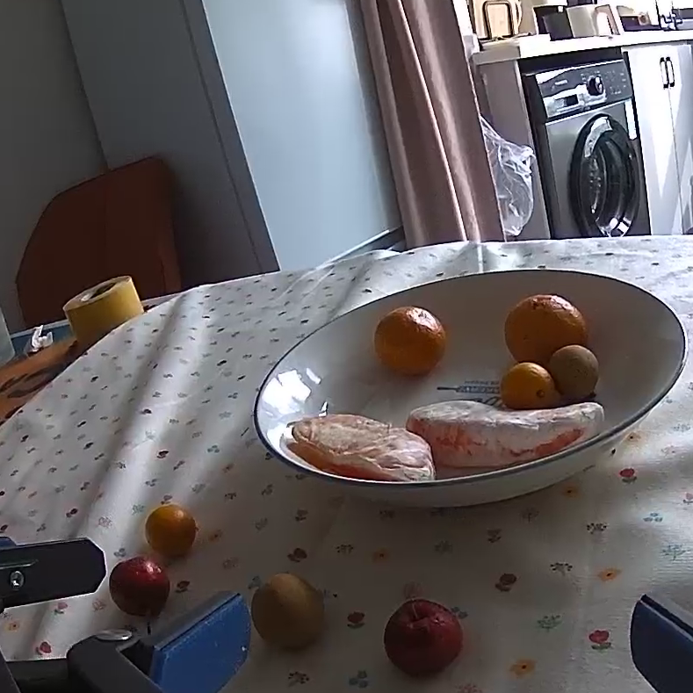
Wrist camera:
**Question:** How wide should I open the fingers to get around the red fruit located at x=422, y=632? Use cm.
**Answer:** 2.4

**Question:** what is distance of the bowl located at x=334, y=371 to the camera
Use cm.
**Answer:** 36.2

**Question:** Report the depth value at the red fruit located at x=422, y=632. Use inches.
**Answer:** 8.0

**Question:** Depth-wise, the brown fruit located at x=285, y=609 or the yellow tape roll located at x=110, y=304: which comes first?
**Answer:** brown fruit

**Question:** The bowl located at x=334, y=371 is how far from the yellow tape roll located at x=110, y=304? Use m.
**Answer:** 0.370

